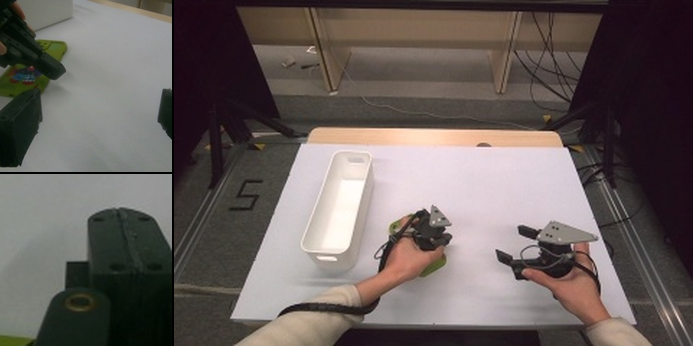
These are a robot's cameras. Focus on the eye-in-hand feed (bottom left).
From the viewpoint of this shot, is the spot at pixel 35,206 under 0.093 meters away? Answer yes or no.
=> no
What distance separates the spot at pixel 51,336 from the camera?
=> 0.063 meters
Which of these two is further from the camera: the spot at pixel 169,260, the spot at pixel 13,231?
=> the spot at pixel 13,231
